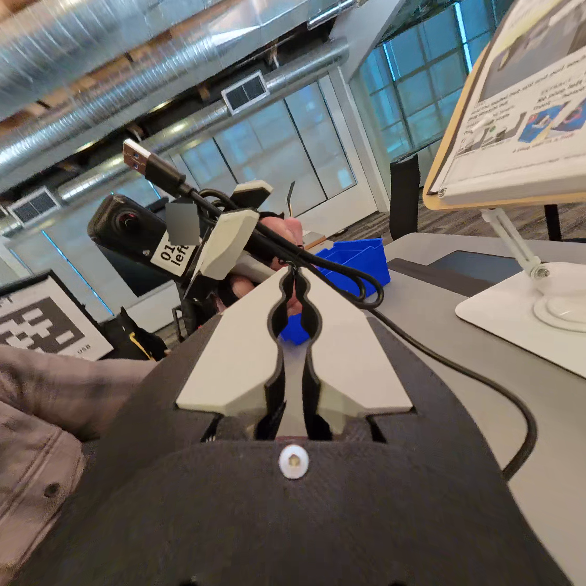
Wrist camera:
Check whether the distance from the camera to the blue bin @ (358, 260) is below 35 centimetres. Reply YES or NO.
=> NO
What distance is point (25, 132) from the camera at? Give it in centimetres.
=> 254.2 centimetres
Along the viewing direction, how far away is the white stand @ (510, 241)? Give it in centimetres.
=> 31.5 centimetres
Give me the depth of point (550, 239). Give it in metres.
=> 1.213 metres
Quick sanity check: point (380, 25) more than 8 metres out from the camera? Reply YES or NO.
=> NO
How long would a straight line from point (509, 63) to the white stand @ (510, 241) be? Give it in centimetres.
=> 20.2 centimetres
